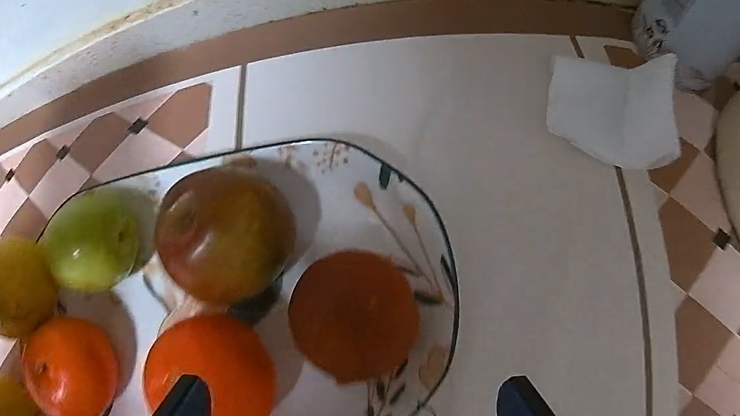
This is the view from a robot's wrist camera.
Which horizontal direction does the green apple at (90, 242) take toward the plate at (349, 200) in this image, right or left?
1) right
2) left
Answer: 1
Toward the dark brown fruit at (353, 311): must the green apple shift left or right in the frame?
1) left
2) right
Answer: 2
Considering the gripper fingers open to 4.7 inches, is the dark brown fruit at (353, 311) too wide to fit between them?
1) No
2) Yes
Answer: 1
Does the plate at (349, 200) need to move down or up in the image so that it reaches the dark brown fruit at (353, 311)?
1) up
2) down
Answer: 2
